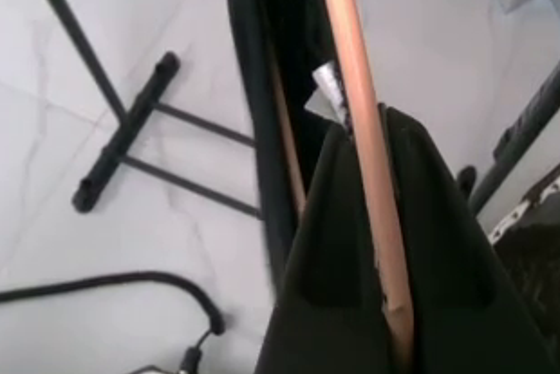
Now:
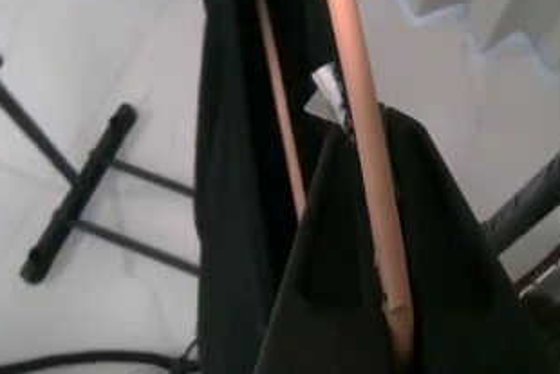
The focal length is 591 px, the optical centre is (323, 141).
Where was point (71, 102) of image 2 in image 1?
[120, 47]
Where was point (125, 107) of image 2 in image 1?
[170, 55]
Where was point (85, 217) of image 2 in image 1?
[132, 154]
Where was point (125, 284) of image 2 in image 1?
[168, 215]
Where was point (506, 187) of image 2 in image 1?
hidden
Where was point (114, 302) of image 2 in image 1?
[158, 231]
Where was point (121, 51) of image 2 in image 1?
[166, 6]
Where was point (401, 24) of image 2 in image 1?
out of view
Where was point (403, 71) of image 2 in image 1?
[431, 29]
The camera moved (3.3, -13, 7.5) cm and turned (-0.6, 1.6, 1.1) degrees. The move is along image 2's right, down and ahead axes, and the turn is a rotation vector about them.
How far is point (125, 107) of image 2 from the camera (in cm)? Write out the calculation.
Same point in image 1: (170, 55)
Lens distortion: small
Without the rotation = (170, 55) rotated by (0.6, -1.6, -1.1) degrees = (150, 51)
Parallax in y = 51 - 107 = -56 px
Pixels from centre = 51 - 141 = -90 px
Depth = (focal length * move down - pixels from centre * move ahead) / parallax = (591 * (-13) - (-90) * 7.5) / (-56) = (-7683 - (-675)) / (-56) = -7008 / (-56) = 125.1 cm
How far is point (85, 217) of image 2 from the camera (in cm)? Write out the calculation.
Same point in image 1: (132, 154)
Lens distortion: small
Without the rotation = (132, 154) rotated by (0.6, -1.6, -1.1) degrees = (114, 152)
Parallax in y = 152 - 217 = -65 px
Pixels from centre = 152 - 141 = 11 px
Depth = (focal length * move down - pixels from centre * move ahead) / parallax = (591 * (-13) - 11 * 7.5) / (-65) = (-7683 - 82.5) / (-65) = -7765.5 / (-65) = 119.5 cm
